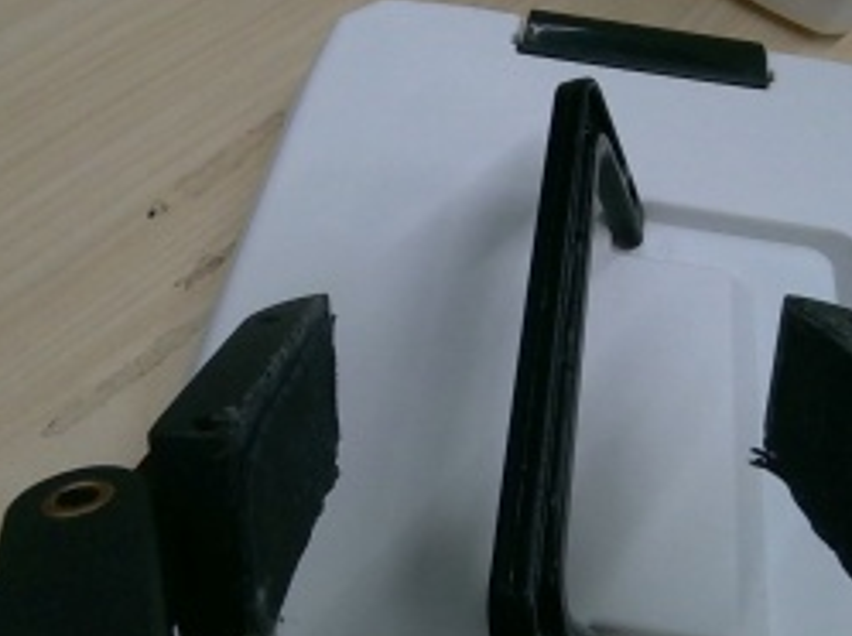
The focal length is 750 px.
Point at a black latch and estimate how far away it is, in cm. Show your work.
Location: (644, 49)
Edge pixels: (522, 30), (769, 68)
Size in pixels = sqrt((769 - 522)^2 + (68 - 30)^2) = 250 px
Actual size ≈ 6.8 cm
Distance from the camera = focal length * actual size / size in pixels = 750 * 6.8 / 250 = 20.4 cm
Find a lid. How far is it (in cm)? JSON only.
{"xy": [419, 176], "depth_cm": 18.1}
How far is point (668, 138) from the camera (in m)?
0.190
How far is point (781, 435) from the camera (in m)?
0.098
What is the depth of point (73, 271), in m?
0.191
